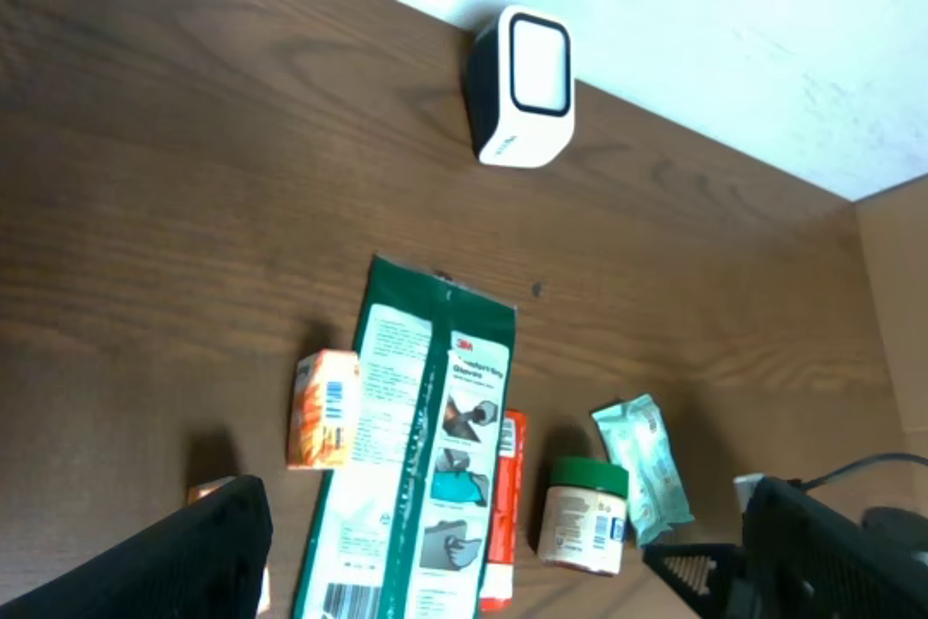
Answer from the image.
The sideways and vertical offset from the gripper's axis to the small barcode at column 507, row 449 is 0.005 metres right and 0.239 metres down.
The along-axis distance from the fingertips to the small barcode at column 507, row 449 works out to 0.299 metres.
